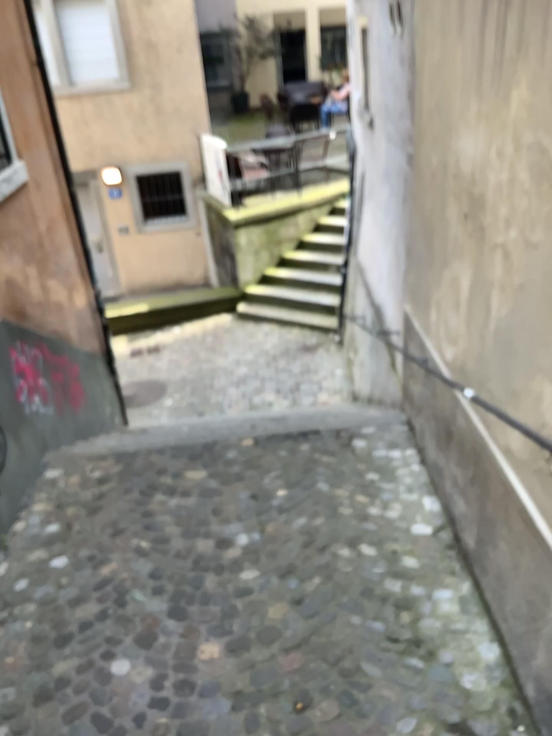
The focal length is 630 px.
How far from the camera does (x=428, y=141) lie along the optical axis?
3.08m

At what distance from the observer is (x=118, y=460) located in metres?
3.98

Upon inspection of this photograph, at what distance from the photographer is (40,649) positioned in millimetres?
2719

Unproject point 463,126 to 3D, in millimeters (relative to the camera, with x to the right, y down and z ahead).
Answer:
(756, -938, 2514)

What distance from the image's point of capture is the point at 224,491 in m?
3.60

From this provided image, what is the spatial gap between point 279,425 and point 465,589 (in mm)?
1713

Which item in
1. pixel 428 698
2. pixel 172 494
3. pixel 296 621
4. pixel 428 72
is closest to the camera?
pixel 428 698

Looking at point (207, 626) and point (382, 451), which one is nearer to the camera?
point (207, 626)

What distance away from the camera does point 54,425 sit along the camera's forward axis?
14.9 feet

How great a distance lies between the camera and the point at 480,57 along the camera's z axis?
2238 millimetres

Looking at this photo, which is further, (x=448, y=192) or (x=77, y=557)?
(x=77, y=557)

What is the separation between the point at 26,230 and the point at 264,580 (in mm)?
2846

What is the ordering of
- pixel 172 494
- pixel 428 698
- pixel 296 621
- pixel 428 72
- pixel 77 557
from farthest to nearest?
pixel 172 494 > pixel 77 557 > pixel 428 72 > pixel 296 621 > pixel 428 698

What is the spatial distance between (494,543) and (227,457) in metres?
1.87

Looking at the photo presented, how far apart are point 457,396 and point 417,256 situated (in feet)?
3.31

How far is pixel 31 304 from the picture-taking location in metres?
4.21

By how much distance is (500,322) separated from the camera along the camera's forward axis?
2326 mm

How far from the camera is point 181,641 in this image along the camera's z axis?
2.69 metres

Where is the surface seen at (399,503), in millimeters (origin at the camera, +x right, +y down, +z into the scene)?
(672, 770, 3367)

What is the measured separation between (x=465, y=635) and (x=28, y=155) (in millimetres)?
4155

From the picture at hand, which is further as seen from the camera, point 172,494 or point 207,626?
point 172,494

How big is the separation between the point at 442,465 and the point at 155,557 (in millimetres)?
1555

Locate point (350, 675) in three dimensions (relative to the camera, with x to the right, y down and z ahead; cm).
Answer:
(30, 125, 247)
